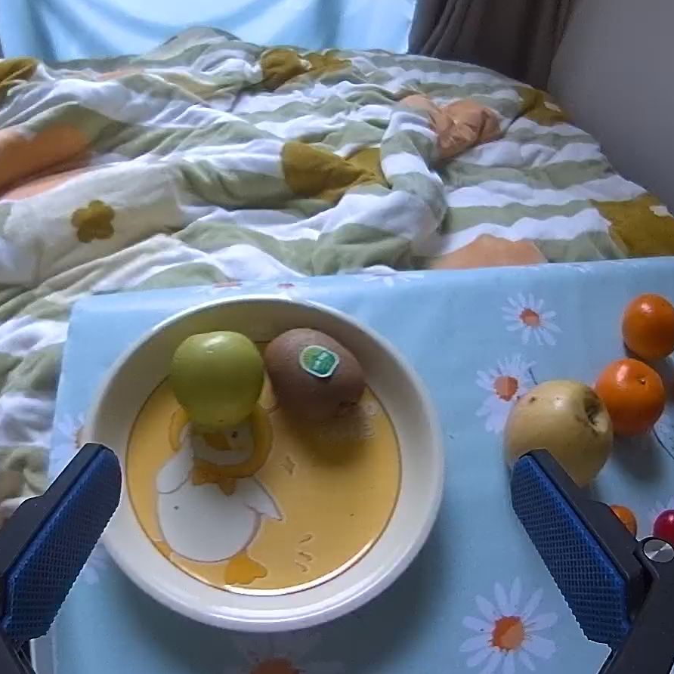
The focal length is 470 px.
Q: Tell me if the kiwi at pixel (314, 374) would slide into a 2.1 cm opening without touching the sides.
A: No
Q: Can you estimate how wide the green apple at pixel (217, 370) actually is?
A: 5.2 cm
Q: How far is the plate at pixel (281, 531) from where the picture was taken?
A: 23.6 cm
